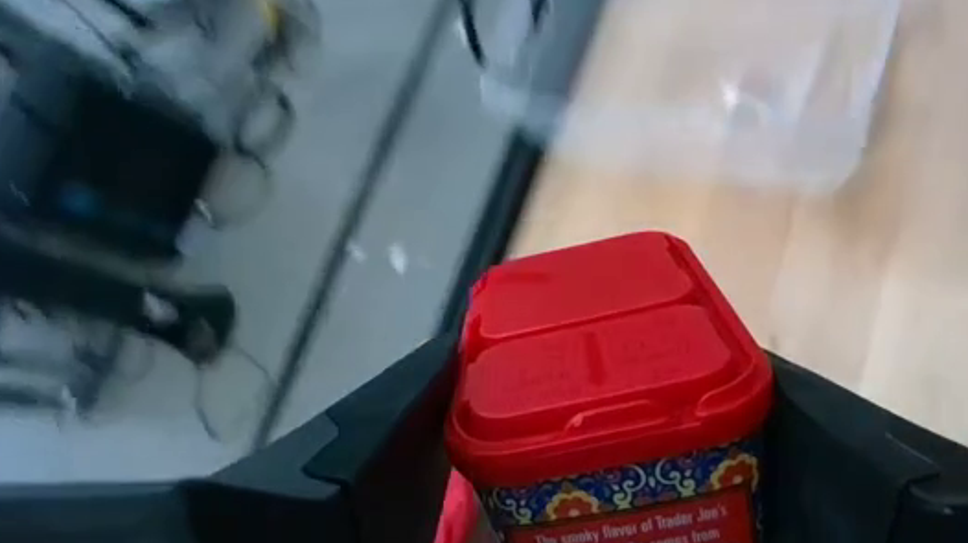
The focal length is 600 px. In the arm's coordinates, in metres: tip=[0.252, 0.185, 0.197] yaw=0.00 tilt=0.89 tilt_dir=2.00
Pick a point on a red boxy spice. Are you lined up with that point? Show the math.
Red boxy spice: at (608, 359)
Where the gripper would land if it went straight down: (591, 367)
Offset right in the image ≈ 0.011 m
Offset up in the image ≈ -0.005 m
Image right, in the arm's axes = (cos(yaw), sin(yaw)) = (cos(0.00), sin(0.00)) = (1.000, 0.000)
Image up, in the arm's axes = (-sin(yaw), cos(yaw)) = (0.000, 1.000)
Move = offset right * image right + offset up * image up = 0.011 * (1.000, 0.000) + (-0.005) * (0.000, 1.000) = (0.011, -0.005) m
New position = tip + move = (0.252, 0.185) + (0.011, -0.005) = (0.263, 0.180) m
Distance to move = sqrt(0.011^2 + (-0.005)^2) = 0.012 m
Lined up (within 0.02 m)? 0.012 < 0.02, so yes
